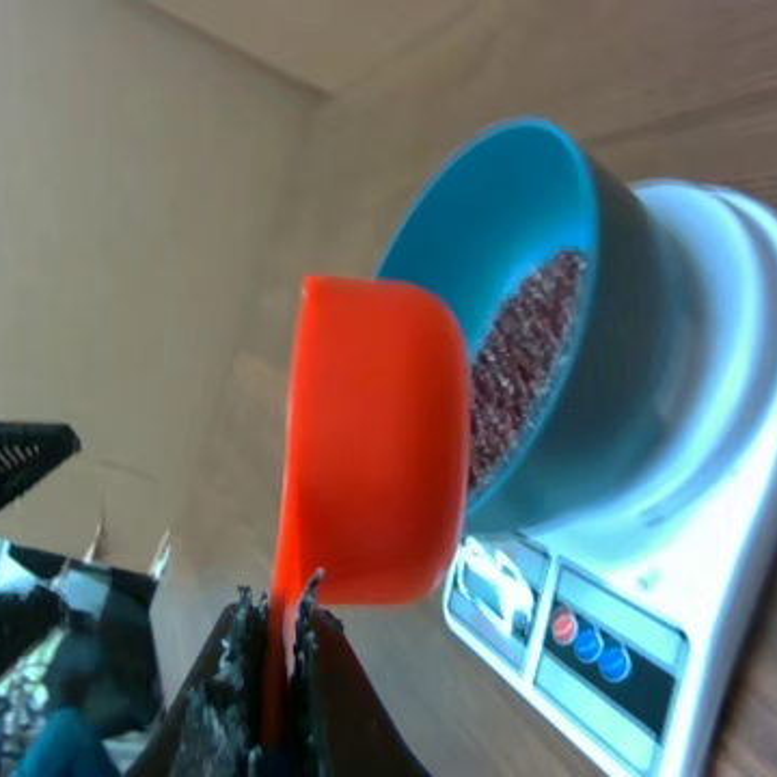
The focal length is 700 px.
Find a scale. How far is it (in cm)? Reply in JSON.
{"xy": [601, 603], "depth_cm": 26.7}
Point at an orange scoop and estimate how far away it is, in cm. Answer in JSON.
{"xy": [372, 406], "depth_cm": 10.3}
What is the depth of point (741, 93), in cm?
30.5
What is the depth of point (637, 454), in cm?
23.5
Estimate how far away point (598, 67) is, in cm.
40.7
